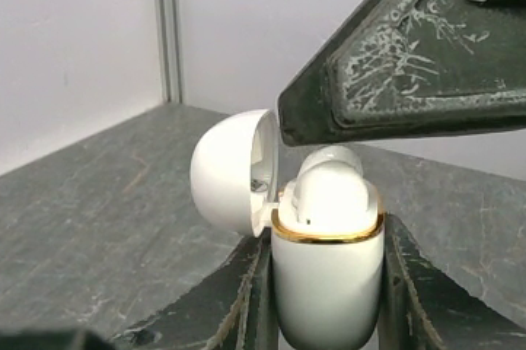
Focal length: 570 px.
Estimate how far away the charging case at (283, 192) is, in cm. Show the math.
True span ≈ 5.0 cm
Endpoints: (232, 117), (373, 324)
Span in pixels = sqrt((373 - 232)^2 + (324 - 117)^2) = 250 px
Distance = focal length * true span / span in pixels = 570 * 5.0 / 250 = 11.4 cm
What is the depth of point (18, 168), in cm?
75.5
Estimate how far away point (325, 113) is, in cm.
11.0
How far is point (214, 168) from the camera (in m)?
0.106
